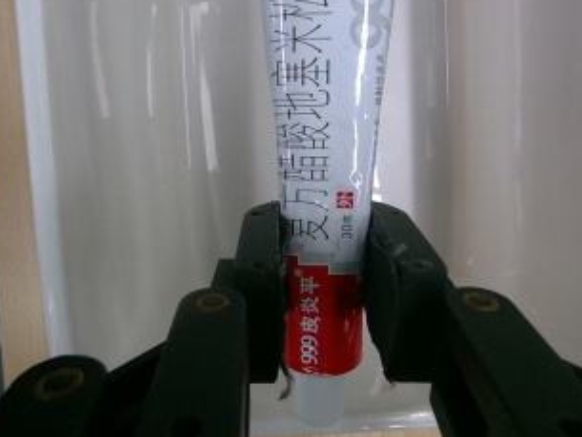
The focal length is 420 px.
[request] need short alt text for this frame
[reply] Black gripper holding a tube over a white tray
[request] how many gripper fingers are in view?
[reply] two
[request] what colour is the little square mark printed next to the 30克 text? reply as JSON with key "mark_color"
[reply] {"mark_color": "red"}
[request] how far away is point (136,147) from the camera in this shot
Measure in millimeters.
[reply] 233 mm
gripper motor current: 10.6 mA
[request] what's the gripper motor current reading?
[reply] 10.6 mA
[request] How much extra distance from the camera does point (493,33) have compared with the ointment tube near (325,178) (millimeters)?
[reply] 144 mm
